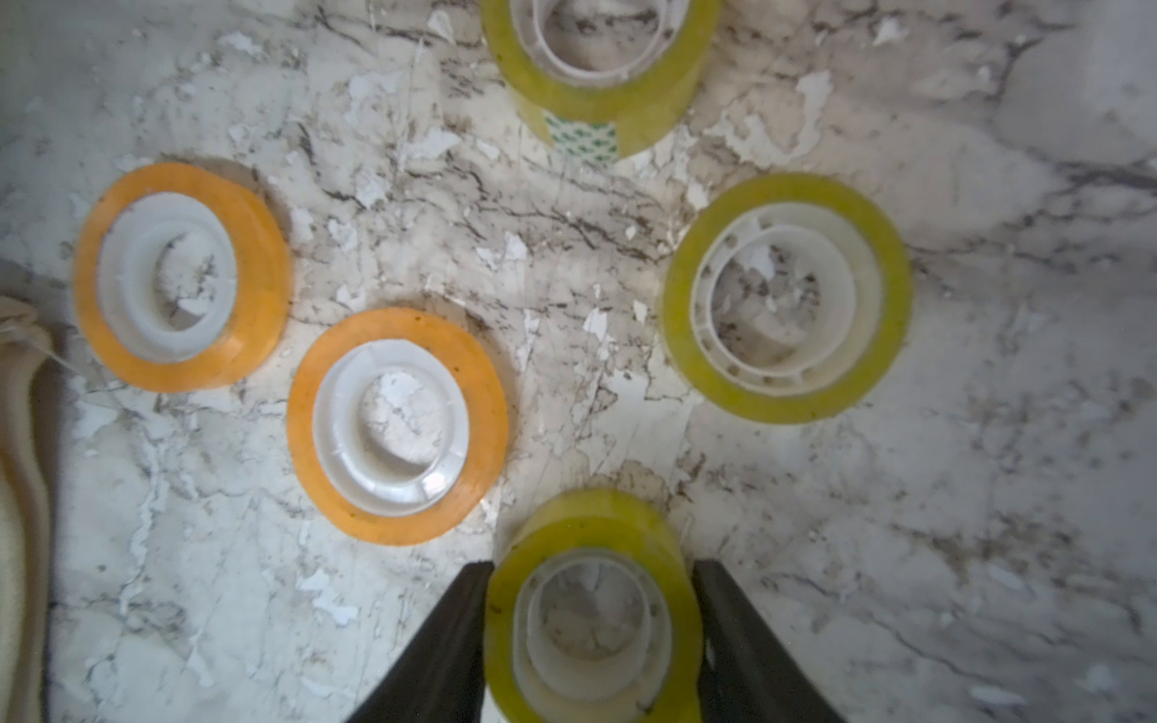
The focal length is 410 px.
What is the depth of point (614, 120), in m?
0.08
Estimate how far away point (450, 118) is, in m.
0.10
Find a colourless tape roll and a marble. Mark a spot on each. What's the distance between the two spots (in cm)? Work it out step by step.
Colourless tape roll: pixel (789, 279), depth ≈ 9.5 cm
Marble: pixel (934, 533), depth ≈ 9.4 cm
Offset across the image ≈ 6.4 cm
Depth offset = 9.5 - 9.4 = 0.1 cm
Distance = sqrt(offset across the image^2 + depth offset^2) = sqrt(6.4^2 + 0.1^2) = 6.4 cm
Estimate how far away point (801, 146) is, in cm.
9.4
